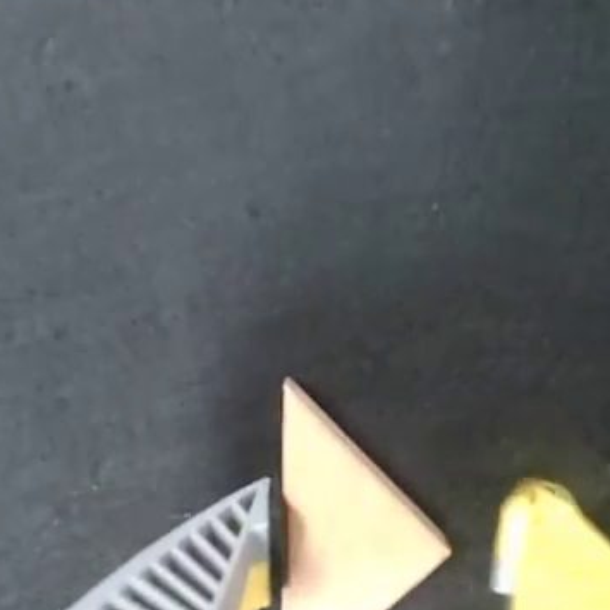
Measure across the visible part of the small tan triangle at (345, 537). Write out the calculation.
Physical size ~ 2.3 cm
Endpoints: (288, 537), (446, 539)
Size in the image = sqrt((446 - 288)**2 + (539 - 537)**2) = 158 px
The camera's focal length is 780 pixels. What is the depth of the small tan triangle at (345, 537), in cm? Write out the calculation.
Distance = focal length * physical size / size in the image = 780 * 2.3 / 158 = 11.4 cm
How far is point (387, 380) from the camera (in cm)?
10.6
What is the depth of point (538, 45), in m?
0.09
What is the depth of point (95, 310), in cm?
10.5
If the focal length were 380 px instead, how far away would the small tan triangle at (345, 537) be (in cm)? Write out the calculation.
Distance = focal length * physical size / size in the image = 380 * 2.3 / 158 = 5.5 cm
